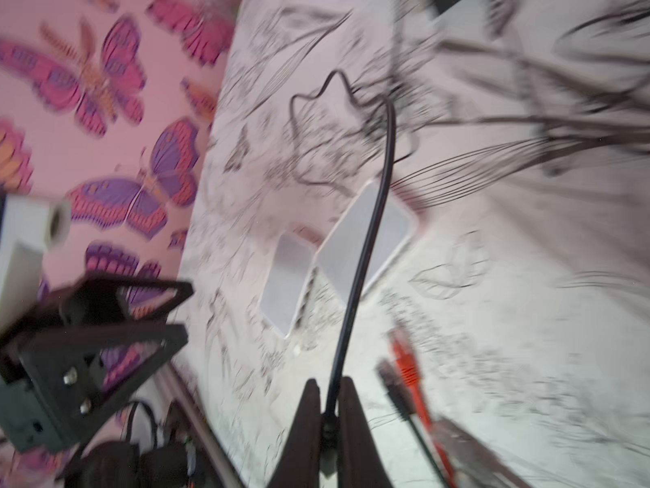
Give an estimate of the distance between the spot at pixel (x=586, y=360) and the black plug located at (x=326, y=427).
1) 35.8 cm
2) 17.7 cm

2

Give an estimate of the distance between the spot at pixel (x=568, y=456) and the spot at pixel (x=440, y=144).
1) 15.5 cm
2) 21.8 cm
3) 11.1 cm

2

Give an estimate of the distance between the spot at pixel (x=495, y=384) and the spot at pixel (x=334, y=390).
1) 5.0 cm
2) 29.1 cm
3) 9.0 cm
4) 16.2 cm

4

